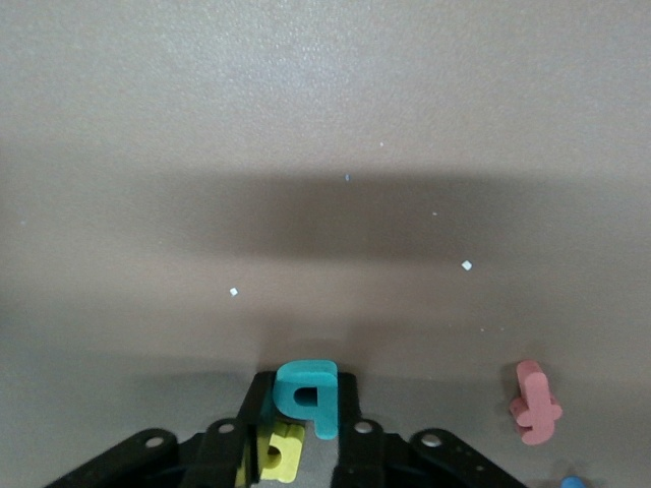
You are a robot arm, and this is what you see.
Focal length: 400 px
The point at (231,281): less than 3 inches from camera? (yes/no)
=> No
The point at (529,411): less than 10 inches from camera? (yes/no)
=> Yes
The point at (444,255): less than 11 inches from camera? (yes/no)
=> Yes
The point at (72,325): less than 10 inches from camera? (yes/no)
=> Yes
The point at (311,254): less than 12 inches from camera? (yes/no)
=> Yes
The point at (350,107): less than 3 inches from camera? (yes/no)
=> No
